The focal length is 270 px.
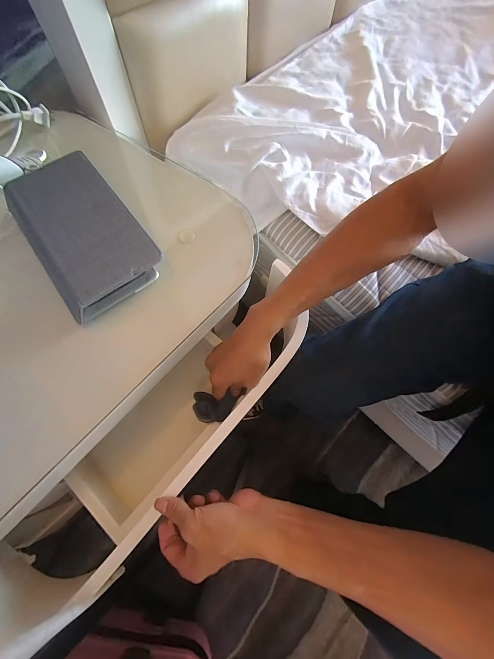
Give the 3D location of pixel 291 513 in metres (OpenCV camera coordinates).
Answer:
(0.046, 0.192, 0.289)

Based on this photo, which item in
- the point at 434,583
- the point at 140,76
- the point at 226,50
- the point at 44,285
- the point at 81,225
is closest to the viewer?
the point at 434,583

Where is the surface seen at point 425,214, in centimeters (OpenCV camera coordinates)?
(20.5, -13.3, 31.8)

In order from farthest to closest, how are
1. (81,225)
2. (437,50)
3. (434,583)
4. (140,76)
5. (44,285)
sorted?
(437,50), (140,76), (44,285), (81,225), (434,583)

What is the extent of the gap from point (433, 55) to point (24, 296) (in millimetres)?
1024

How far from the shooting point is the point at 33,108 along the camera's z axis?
429 mm

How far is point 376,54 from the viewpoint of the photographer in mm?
657

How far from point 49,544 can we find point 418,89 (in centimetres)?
140.0

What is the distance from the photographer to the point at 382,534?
274 mm

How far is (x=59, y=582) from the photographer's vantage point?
0.375 meters

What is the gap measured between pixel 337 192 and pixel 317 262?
0.252 m

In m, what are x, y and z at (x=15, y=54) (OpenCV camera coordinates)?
(-0.392, -0.464, 0.444)

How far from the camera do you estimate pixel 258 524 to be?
0.276 meters

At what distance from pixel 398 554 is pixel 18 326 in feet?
1.748

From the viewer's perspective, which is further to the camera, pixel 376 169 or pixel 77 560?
pixel 77 560

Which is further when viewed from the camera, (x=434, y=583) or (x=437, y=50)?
(x=437, y=50)

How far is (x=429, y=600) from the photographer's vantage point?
236 millimetres

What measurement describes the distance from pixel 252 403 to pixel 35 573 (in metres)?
0.391

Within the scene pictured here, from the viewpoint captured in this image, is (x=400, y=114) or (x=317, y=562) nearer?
(x=317, y=562)

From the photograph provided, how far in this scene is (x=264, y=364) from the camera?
35.4 centimetres

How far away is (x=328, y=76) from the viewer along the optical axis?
2.055ft

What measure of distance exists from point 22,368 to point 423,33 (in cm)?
114.5

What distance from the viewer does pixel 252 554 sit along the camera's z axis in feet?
0.892
